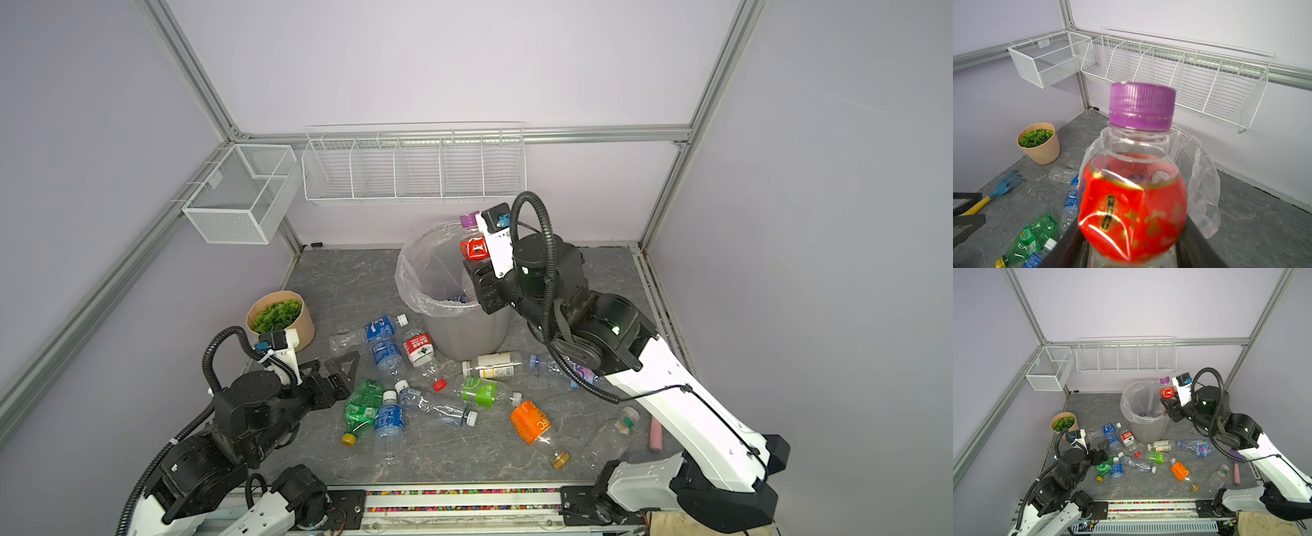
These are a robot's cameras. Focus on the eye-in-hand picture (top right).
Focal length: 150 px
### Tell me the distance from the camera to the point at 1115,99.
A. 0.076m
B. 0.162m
A

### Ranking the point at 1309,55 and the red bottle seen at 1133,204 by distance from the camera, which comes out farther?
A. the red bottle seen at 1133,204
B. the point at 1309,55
B

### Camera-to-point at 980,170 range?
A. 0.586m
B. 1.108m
A

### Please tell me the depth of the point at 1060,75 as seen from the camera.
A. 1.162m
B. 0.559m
B

